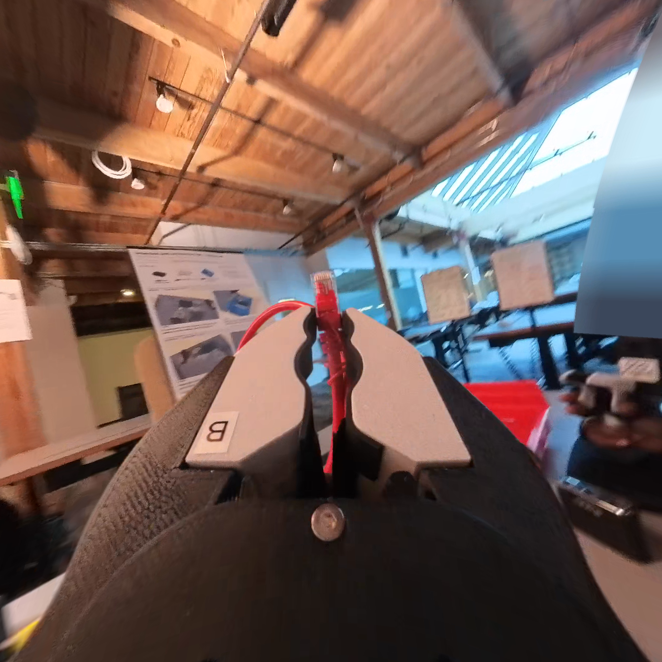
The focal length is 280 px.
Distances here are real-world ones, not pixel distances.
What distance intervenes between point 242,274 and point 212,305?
0.144 metres

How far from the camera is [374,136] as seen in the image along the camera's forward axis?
3.439m

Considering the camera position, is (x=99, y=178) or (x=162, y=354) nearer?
(x=162, y=354)

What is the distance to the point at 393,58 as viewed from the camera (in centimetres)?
272.0

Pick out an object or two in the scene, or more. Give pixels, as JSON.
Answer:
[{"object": "red ethernet cord", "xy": [334, 361]}]

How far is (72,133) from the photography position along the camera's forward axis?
7.772ft

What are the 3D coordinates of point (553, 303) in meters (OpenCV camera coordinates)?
(2.095, -0.258, 2.610)

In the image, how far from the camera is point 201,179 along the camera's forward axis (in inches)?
149.50

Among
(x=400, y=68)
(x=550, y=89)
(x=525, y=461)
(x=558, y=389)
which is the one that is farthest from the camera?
(x=550, y=89)

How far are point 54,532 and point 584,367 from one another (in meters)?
4.181

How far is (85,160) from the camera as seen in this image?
9.901ft

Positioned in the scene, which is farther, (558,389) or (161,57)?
(161,57)

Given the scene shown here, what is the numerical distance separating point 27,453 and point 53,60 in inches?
108.90

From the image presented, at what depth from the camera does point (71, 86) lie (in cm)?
225.8

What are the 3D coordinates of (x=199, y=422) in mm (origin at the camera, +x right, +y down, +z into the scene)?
(-34, 24, 72)

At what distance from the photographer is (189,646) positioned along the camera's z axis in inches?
1.46

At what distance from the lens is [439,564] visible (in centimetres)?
4.4

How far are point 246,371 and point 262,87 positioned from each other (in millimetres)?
3150
